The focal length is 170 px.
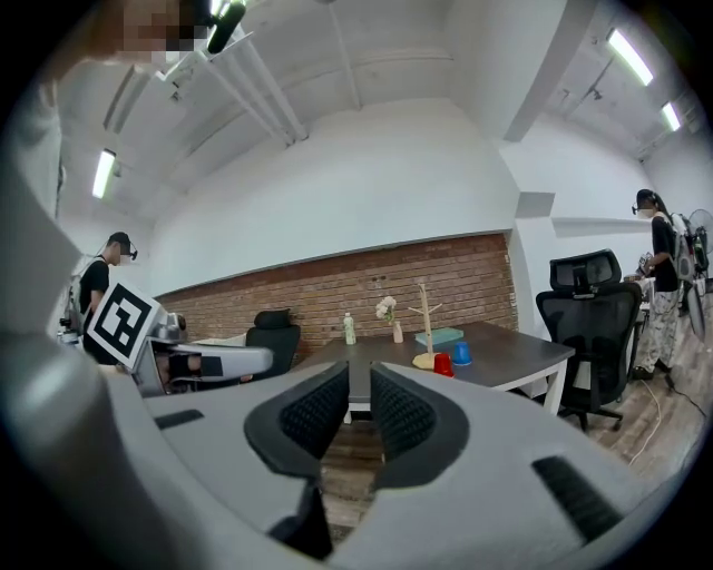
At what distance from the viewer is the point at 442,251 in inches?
48.01

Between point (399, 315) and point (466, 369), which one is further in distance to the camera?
point (399, 315)

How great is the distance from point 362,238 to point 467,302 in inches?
36.94

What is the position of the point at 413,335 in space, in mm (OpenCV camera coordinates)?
(397, 388, 1096)

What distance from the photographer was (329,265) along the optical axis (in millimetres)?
1409

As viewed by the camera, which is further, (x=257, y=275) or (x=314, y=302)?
(x=257, y=275)

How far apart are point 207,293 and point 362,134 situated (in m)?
2.59

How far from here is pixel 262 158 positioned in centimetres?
158.1

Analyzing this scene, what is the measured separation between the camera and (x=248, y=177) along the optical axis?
158.9cm

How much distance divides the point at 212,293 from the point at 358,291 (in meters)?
1.88

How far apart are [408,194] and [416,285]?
70.8 centimetres

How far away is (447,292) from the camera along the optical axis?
1185 millimetres

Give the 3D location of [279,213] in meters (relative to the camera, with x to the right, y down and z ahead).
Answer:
(-0.723, -0.622, 1.421)

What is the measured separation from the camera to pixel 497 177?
98.6 centimetres

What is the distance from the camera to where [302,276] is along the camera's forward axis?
1.46 m

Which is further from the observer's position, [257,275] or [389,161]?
[257,275]

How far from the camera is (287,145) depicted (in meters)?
1.51
